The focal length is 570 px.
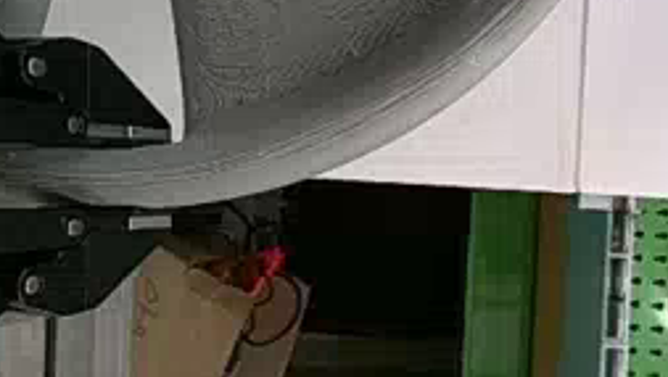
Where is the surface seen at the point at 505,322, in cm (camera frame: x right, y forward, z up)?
(14.3, 46.5, -11.2)

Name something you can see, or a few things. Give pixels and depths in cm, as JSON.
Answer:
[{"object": "wheel", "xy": [365, 98], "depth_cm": 12.5}]

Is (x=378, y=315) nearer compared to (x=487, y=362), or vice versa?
(x=487, y=362)

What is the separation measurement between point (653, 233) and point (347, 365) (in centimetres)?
73.0

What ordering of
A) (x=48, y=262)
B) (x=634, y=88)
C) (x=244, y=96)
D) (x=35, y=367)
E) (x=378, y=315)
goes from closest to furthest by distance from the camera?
(x=48, y=262) < (x=244, y=96) < (x=634, y=88) < (x=35, y=367) < (x=378, y=315)

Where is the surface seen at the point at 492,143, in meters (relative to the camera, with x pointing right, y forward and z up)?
(0.105, 0.368, 0.030)

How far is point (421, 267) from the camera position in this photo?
4.153 feet

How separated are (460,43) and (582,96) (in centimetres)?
27.2

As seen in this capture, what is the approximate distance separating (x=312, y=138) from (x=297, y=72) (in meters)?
0.029

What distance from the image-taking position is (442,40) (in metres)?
0.124

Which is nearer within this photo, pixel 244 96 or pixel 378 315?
pixel 244 96

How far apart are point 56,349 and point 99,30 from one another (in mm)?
406

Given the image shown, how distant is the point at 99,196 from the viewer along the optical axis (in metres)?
0.131

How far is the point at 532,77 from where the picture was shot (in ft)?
1.191

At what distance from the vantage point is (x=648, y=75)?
0.346m

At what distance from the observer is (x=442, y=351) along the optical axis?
1.258 metres

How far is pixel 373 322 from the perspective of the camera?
4.253 feet

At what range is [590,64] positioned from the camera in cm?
35.4
